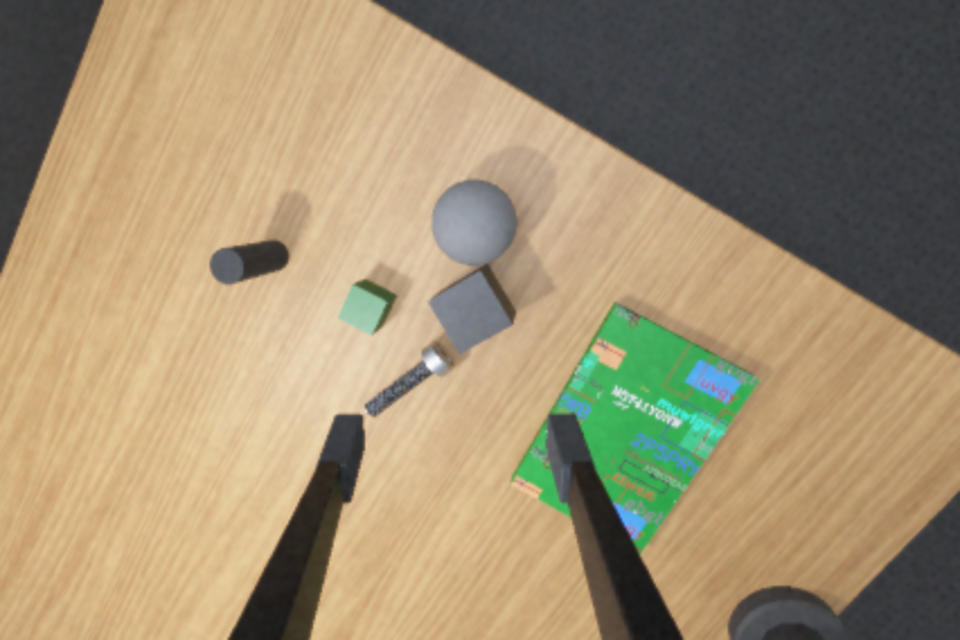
Q: Measured only along the gripper's pointing direction, how far away from the fingertips is the cylinder at x=249, y=262 in inches?
A: 10.8 in
Q: What is the distance that the fingertips are from the bolt at x=413, y=377 in inches?
A: 12.4 in
Q: For alignment with the cylinder at x=249, y=262, what lateral step should the arm take in inches?
A: left by 6.3 in
Q: Is the target, the cube at x=474, y=309, left or right of where the fingers are?
A: right
Q: Along the hand's own axes, what displacement gets it to the ball at x=474, y=221 in inches?
A: right by 0.5 in, up by 0.3 in and forward by 9.9 in
